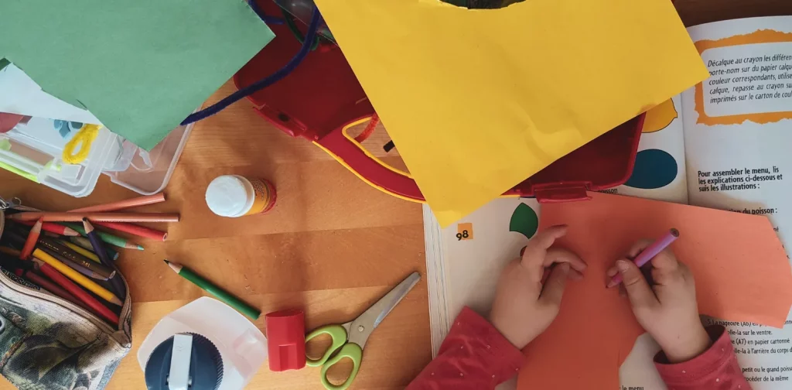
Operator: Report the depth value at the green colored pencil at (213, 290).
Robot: 57.5 cm
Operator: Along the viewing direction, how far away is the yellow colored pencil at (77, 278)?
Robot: 57.0 cm
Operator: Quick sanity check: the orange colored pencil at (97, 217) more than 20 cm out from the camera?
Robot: yes
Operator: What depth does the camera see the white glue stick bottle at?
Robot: 51.5 cm
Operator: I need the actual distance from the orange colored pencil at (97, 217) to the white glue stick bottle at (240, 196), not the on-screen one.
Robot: 17.0 cm
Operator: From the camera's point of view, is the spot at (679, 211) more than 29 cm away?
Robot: yes
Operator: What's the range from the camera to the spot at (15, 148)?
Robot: 51.7 cm
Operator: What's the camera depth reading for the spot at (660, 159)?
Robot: 56.6 cm
